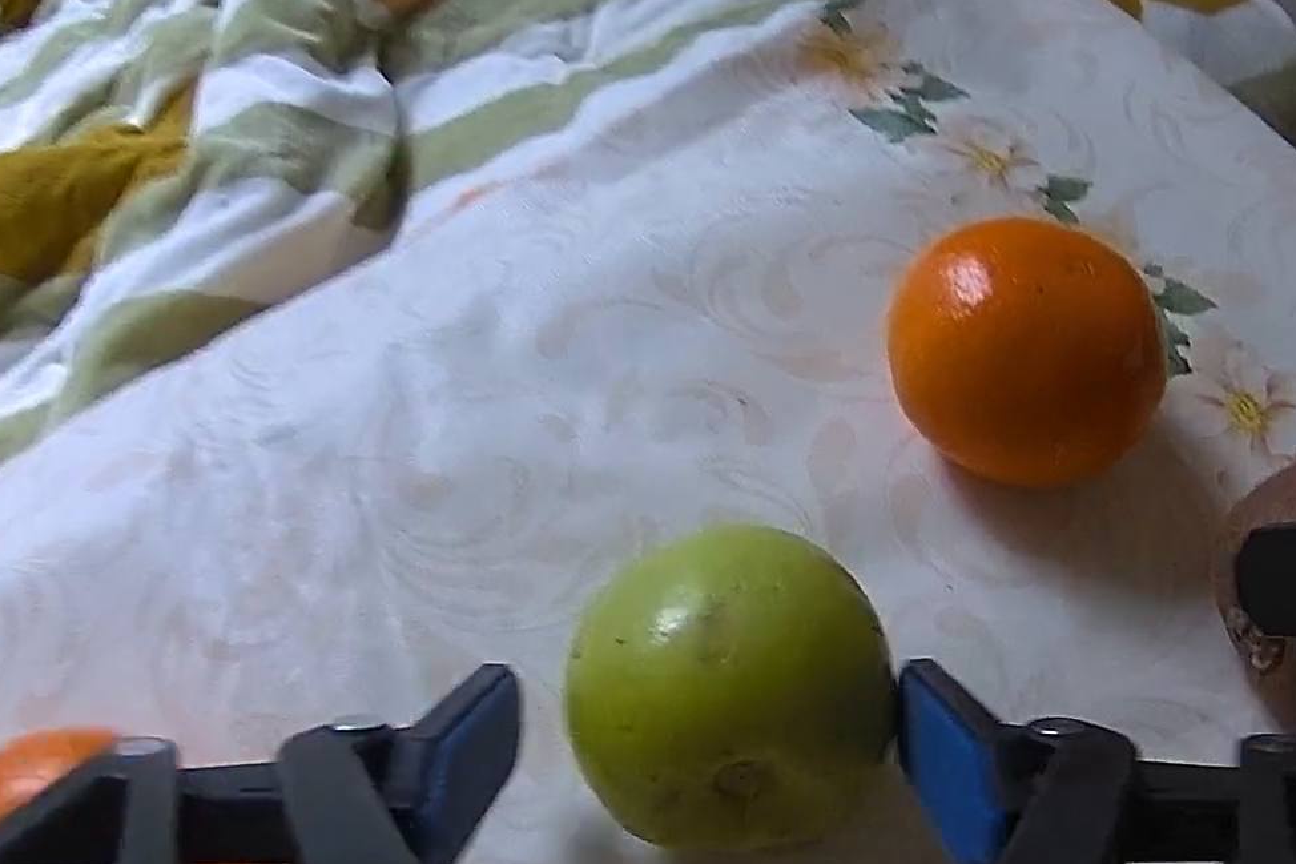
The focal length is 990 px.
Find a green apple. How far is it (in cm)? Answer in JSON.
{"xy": [725, 667], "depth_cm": 13.2}
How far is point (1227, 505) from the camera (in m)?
0.20
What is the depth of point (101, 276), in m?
0.43
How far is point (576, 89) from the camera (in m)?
0.55
